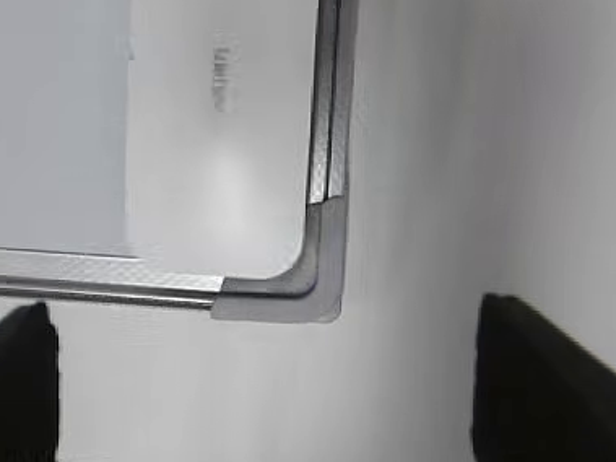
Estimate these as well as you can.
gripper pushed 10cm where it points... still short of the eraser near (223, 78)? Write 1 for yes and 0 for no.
1

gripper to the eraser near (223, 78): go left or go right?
Left.

